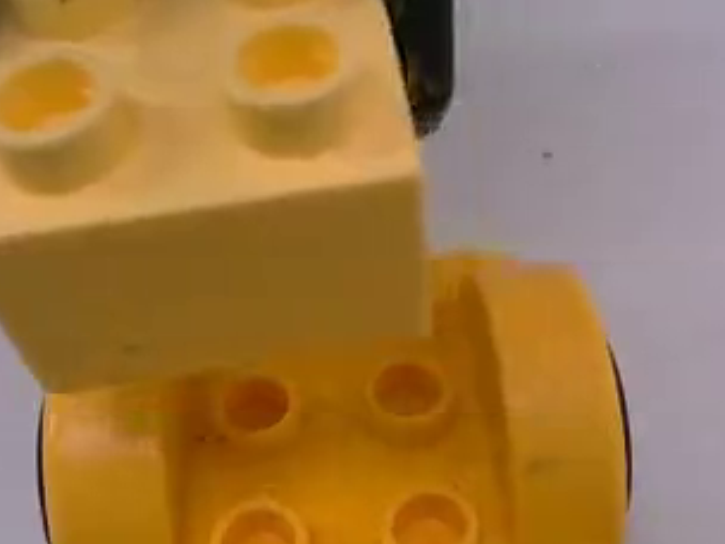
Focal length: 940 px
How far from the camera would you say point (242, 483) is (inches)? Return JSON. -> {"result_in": 3.8}
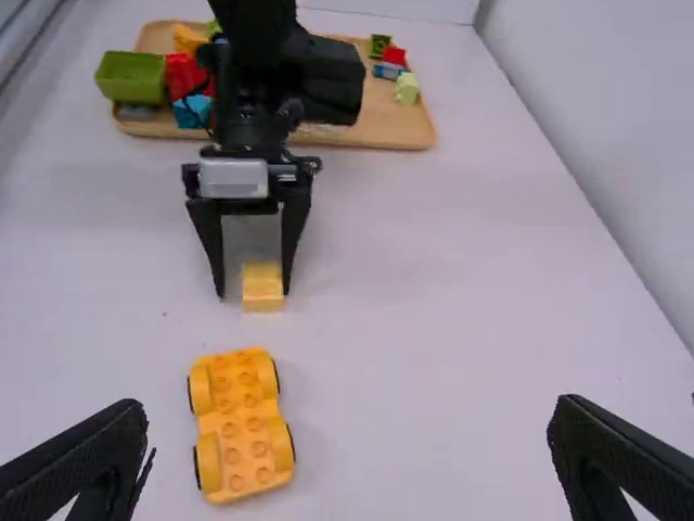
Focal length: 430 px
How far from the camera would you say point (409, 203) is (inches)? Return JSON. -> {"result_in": 18.2}
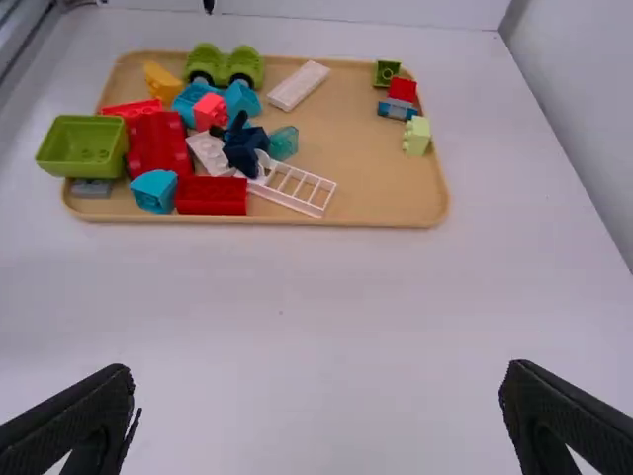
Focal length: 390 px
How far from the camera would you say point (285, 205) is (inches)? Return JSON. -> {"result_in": 15.1}
